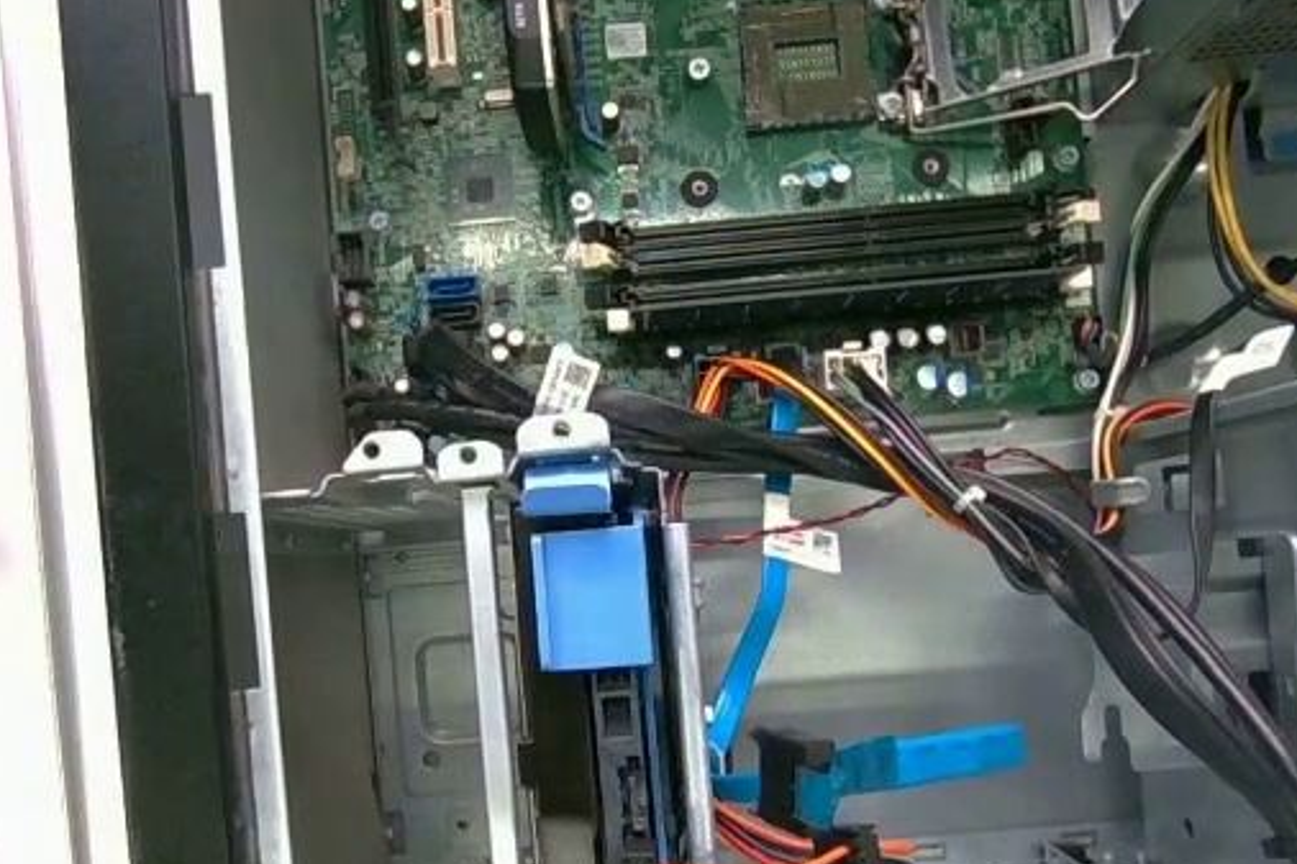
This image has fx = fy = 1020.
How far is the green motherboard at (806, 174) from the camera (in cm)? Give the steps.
Real size ≈ 24.3 cm
Edges: (331, 174), (1085, 174)
Size in pixels = 1085 - 331 = 754 px
Distance from the camera = focal length · real size / size in pixels = 1020 · 24.3 / 754 = 32.9 cm
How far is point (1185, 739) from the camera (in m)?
0.220
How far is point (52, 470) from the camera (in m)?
0.357
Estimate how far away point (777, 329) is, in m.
0.321
